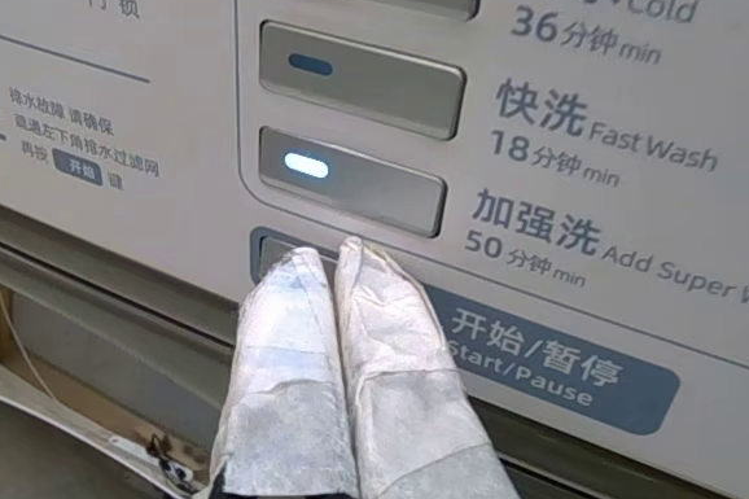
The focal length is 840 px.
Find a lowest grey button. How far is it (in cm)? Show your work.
Position in the image: (354, 182)
Edges: (259, 152), (441, 209)
Span in pixels = √((441 - 259)² + (209 - 152)²) = 191 px
Physical span ≈ 2.9 cm
Depth = focal length · physical span / span in pixels = 840 · 2.9 / 191 = 12.8 cm
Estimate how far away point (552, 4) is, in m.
0.092
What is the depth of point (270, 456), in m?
0.089
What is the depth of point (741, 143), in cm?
9.1
